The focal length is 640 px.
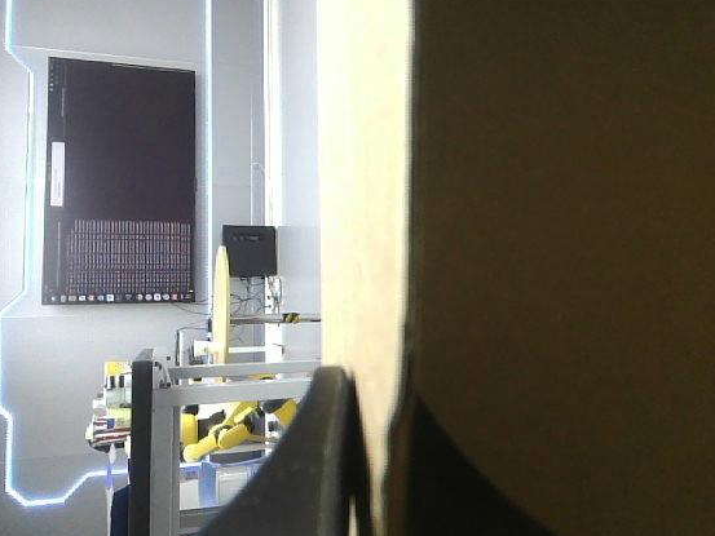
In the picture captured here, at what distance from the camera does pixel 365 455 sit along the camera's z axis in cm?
9.3

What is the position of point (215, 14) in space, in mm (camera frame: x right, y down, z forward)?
(-893, -1597, 3997)

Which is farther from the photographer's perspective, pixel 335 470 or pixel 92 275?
pixel 92 275

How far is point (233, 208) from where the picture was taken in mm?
4025

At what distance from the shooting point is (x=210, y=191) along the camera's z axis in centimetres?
398.6

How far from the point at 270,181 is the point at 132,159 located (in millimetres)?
844

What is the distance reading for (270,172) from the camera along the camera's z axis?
13.546ft

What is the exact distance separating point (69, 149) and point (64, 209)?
359 millimetres

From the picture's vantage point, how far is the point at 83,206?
149.00 inches

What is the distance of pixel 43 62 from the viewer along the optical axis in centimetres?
370.4

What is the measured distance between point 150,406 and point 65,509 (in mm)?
2823

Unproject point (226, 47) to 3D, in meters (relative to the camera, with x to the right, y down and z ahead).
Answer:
(-0.825, -1.401, 4.019)

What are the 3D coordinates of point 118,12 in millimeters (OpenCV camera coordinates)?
(-1437, -1543, 3833)

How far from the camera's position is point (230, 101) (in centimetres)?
402.5

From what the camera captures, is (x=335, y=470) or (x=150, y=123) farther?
(x=150, y=123)

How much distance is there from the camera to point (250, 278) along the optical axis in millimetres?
3832

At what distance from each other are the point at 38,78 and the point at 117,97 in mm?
430

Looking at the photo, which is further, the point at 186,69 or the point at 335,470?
the point at 186,69

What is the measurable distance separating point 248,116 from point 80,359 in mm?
1786

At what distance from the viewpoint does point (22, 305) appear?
12.105 feet

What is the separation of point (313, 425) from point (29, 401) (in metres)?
4.14
